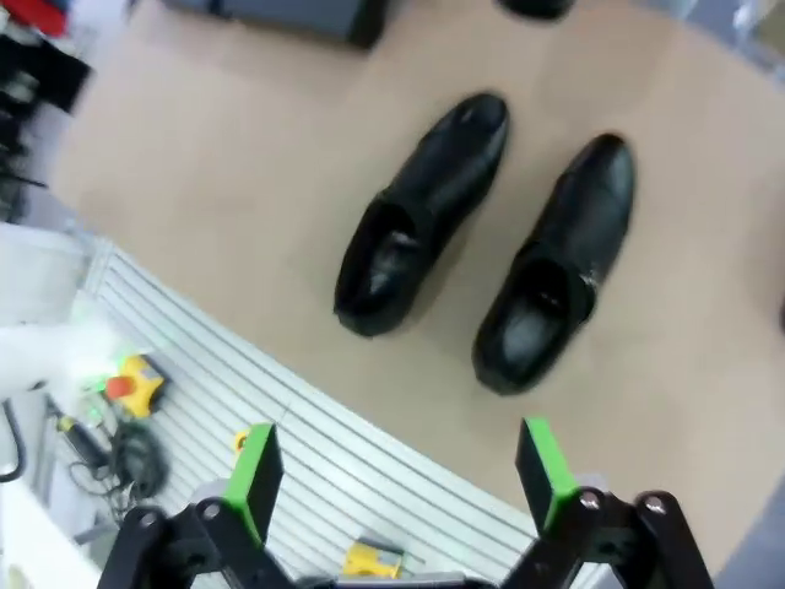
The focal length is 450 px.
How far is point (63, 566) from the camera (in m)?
0.590
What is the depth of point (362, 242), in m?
0.392
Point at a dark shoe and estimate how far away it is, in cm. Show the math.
Position in the image: (410, 221)
Edges: (386, 188), (454, 233)
Size in the image = √((454 - 386)² + (233 - 188)²) = 82 px
True size ≈ 7.4 cm
Depth = focal length × true size / size in the image = 450 × 7.4 / 82 = 40.6 cm
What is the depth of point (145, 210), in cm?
55.6
